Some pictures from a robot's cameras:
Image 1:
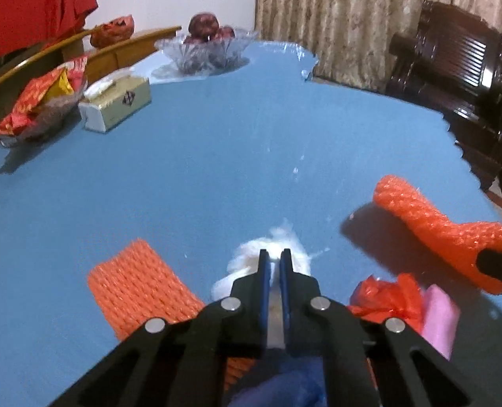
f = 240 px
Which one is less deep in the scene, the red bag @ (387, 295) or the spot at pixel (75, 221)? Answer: the red bag @ (387, 295)
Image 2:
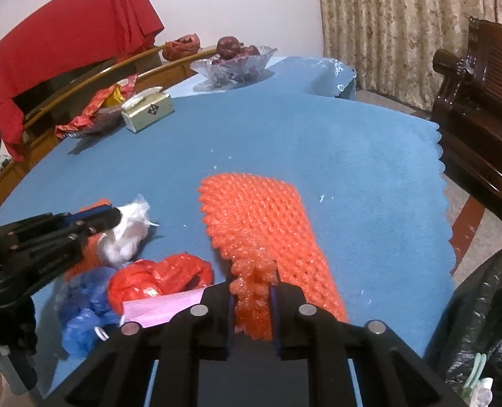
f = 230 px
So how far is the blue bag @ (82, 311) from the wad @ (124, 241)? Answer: 8.2 cm
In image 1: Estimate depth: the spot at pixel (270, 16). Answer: 183.3 cm
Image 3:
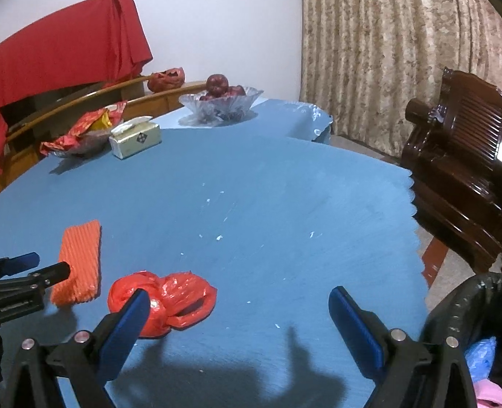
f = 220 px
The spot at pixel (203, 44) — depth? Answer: 147.6 cm
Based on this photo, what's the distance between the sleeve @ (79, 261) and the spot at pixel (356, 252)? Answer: 31.2 cm
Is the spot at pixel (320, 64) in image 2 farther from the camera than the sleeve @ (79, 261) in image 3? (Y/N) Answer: Y
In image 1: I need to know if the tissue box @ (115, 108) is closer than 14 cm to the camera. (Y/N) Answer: N
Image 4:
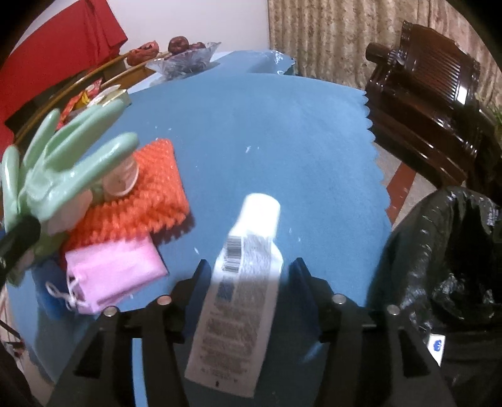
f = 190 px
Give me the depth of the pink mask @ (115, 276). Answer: 10.4 cm
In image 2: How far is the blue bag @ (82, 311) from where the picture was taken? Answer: 11.6 cm
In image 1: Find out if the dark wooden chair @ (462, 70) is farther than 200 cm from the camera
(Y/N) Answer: N
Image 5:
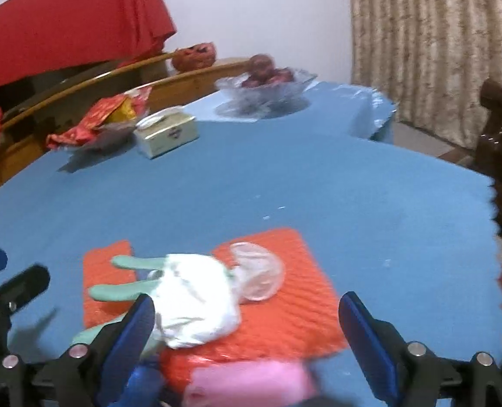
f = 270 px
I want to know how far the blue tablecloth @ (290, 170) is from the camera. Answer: 39.1 cm
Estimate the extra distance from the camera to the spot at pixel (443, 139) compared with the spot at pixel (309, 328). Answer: 149.9 cm
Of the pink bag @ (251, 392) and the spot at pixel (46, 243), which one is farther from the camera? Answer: the spot at pixel (46, 243)
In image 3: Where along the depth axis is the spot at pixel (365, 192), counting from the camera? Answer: 30.8 cm
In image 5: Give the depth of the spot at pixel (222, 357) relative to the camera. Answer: 14.0 cm
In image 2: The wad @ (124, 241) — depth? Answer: 18.6 cm
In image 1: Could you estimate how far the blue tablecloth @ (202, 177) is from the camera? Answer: 25.1 cm
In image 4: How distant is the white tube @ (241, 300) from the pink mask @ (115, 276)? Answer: 8.9 cm
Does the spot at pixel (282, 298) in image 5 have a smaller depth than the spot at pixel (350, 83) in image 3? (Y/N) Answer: Y
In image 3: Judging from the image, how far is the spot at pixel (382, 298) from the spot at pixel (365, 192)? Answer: 17.9 cm
